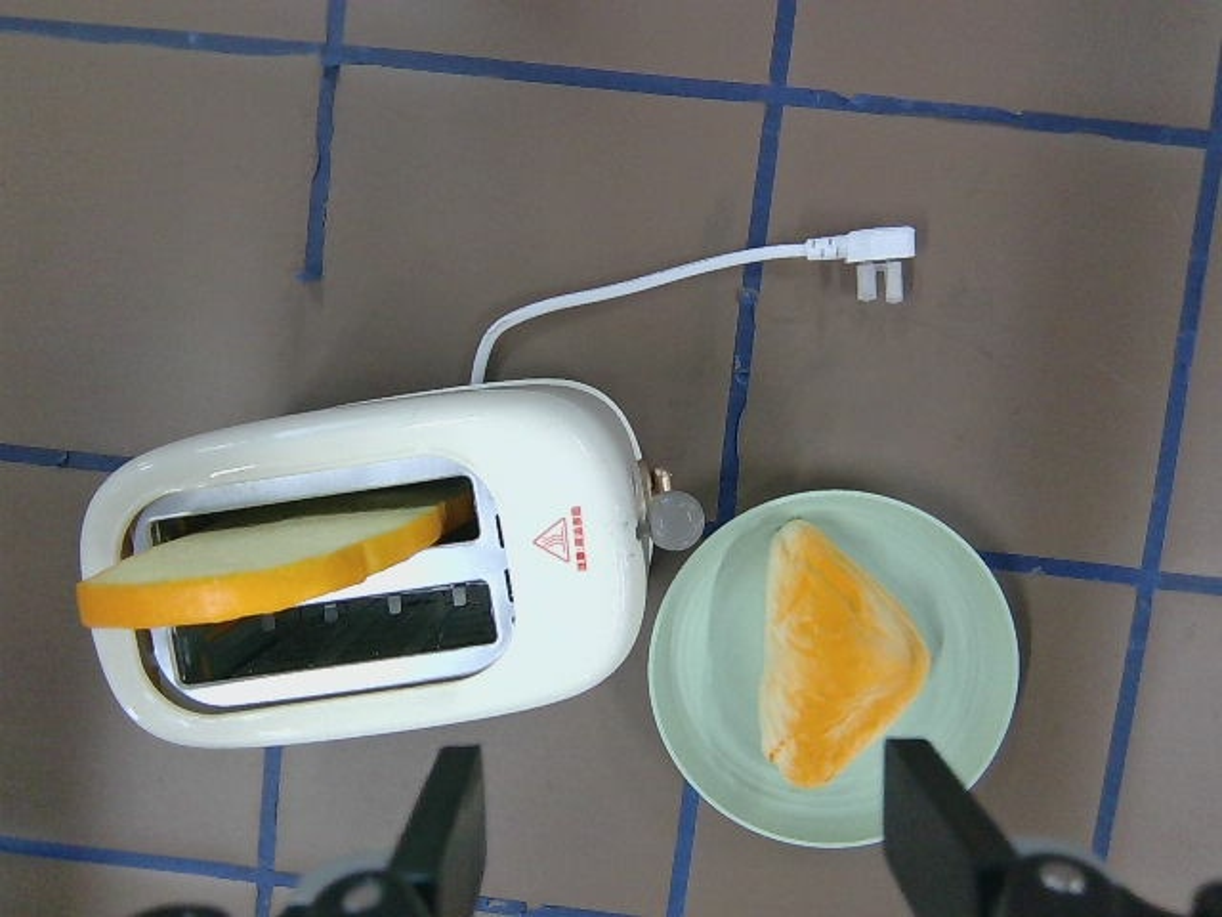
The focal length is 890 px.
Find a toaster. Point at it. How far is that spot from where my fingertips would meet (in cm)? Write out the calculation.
Where the fingertips would meet: at (680, 778), depth ≈ 16.0 cm
Toaster: at (506, 619), depth ≈ 34.7 cm
Ahead = object depth − fingertip depth = 34.7 − 16.0 = 18.7 cm
Right of the fingertips ≈ -5.4 cm
Down from the fingertips ≈ 0.5 cm
Total distance = √(ahead² + right² + down²) = √(18.7² + (-5.4)² + 0.5²) = 19.5 cm
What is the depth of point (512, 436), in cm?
33.8
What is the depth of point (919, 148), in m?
0.472
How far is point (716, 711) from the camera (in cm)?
49.9
